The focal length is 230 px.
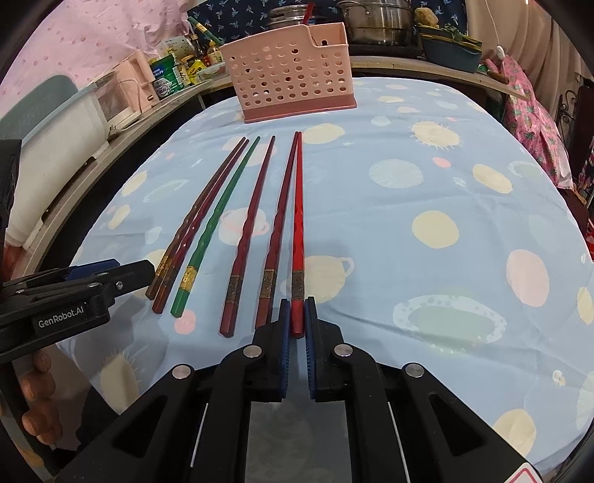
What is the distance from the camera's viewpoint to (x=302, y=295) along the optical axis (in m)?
0.131

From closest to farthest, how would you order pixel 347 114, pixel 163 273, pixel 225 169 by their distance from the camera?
pixel 163 273
pixel 225 169
pixel 347 114

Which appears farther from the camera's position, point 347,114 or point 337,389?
point 347,114

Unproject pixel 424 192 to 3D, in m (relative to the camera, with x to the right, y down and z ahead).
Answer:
(0.102, -0.046, 0.163)

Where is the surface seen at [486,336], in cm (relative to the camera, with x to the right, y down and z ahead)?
(10.6, 4.9, 9.0)

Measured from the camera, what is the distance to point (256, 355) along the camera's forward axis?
0.071 metres

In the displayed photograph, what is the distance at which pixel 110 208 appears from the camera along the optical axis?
0.936 feet

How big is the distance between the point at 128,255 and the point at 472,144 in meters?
0.410

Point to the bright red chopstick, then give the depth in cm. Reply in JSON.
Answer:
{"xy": [297, 222], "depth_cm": 16.7}

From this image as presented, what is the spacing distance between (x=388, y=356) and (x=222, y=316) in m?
0.098

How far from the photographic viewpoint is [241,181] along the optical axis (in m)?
0.222

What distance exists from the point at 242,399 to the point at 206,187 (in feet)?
0.739

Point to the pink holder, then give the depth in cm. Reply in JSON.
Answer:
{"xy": [293, 81], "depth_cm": 27.0}

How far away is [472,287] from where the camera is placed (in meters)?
0.109

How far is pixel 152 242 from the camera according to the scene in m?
0.198

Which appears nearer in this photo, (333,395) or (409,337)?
(333,395)

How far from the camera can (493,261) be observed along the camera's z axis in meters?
0.114

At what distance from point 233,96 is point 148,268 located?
0.745 meters

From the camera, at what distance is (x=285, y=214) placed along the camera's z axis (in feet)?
0.586
